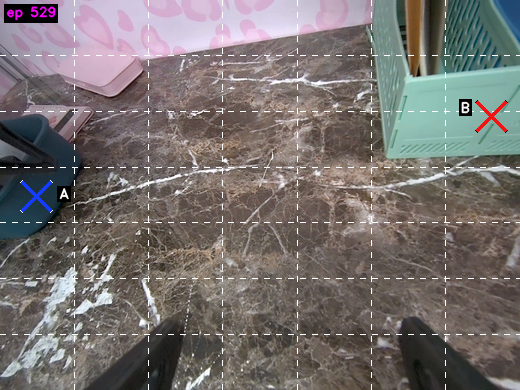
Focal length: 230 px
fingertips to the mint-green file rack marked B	0.24 m.
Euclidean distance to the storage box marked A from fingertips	0.37 m.
